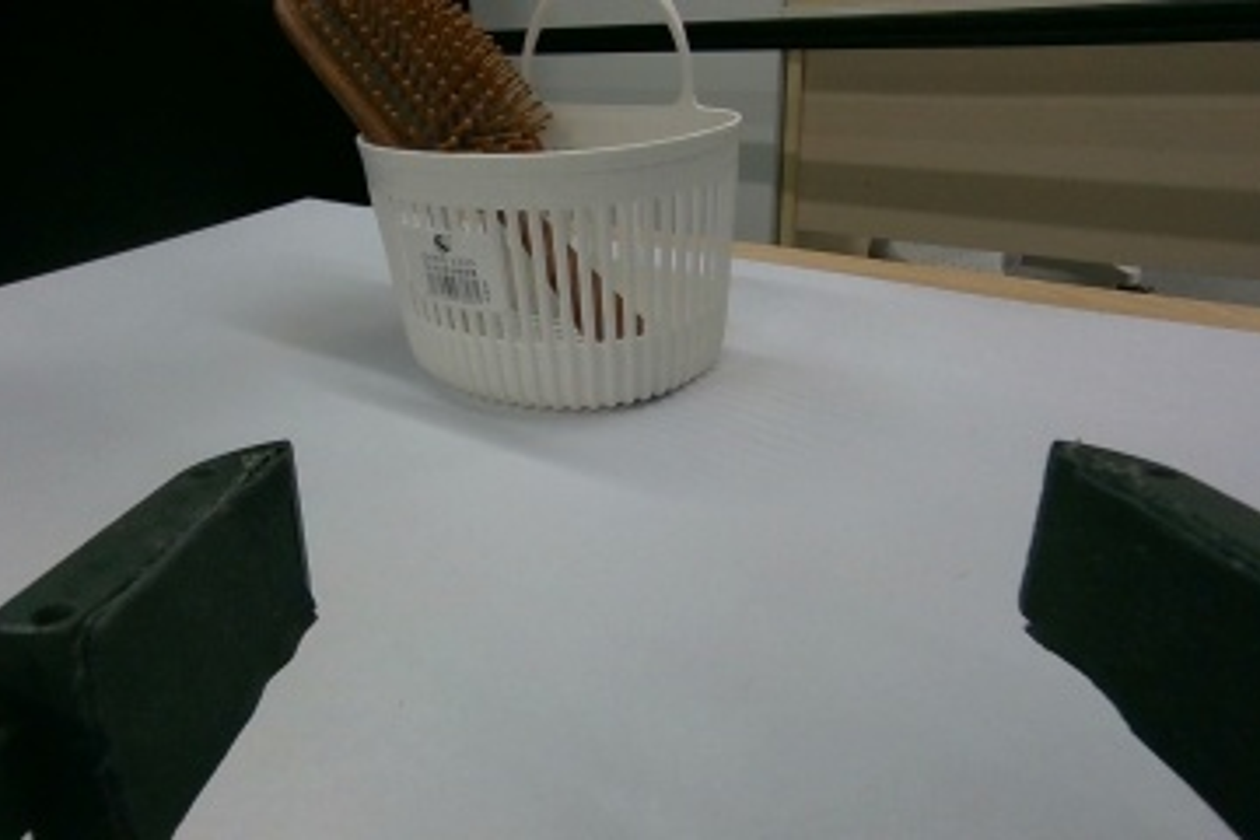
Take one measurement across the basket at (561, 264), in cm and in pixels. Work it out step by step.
Actual span ≈ 15.3 cm
Edge pixels: (399, 318), (736, 162)
Span in pixels = sqrt((736 - 399)^2 + (318 - 162)^2) = 371 px
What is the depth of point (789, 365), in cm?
33.4
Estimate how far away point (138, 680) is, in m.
0.063
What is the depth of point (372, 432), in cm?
30.3
